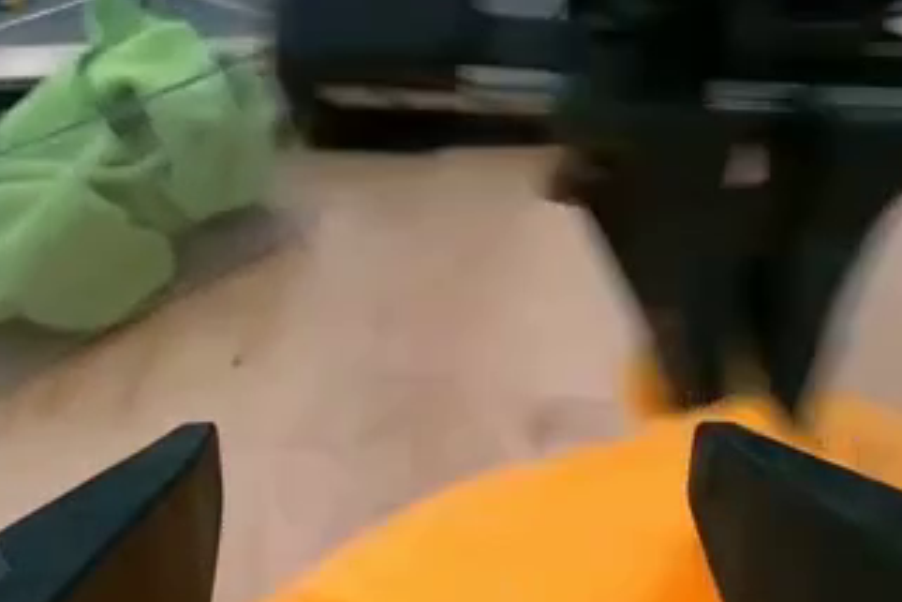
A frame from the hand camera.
What is the distance that the fingertips are from the green towel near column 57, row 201? Answer: My estimate: 0.307 m.
